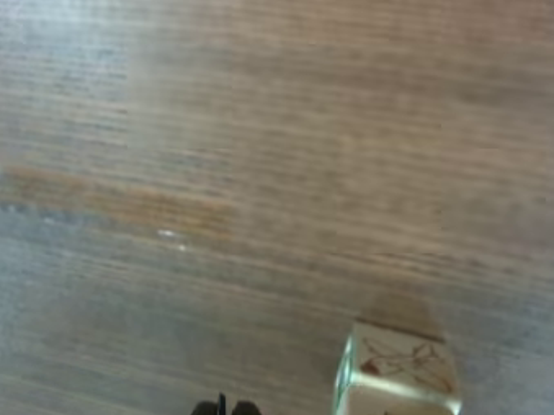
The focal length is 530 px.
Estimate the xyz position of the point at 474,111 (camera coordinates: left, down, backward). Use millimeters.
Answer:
(-53, -25, -149)

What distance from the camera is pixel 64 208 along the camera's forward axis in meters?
0.18

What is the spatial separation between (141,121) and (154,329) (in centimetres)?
7.5

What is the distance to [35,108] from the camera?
6.58 inches

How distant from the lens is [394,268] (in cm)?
16.6

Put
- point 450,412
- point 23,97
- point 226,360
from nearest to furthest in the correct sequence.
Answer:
point 450,412 → point 23,97 → point 226,360

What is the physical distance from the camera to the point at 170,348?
189mm

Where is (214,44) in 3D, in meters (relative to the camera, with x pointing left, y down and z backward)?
(0.018, -0.046, -0.153)

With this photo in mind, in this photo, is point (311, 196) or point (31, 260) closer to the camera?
point (311, 196)

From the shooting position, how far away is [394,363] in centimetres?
15.4

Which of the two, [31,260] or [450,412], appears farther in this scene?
[31,260]

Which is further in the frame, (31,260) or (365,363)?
(31,260)

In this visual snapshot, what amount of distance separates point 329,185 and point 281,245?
0.03 metres

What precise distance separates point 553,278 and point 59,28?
0.16m

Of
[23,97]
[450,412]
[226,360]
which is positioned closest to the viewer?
[450,412]

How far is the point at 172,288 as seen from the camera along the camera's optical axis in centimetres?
18.1

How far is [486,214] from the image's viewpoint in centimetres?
15.7

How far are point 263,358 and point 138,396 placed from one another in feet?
0.18

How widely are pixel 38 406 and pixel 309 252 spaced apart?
0.447 ft

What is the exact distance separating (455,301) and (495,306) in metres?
0.01

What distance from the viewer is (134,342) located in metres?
0.19

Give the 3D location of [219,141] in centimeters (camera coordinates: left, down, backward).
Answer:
(1.8, -2.0, -16.1)

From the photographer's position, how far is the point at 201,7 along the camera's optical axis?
0.492ft
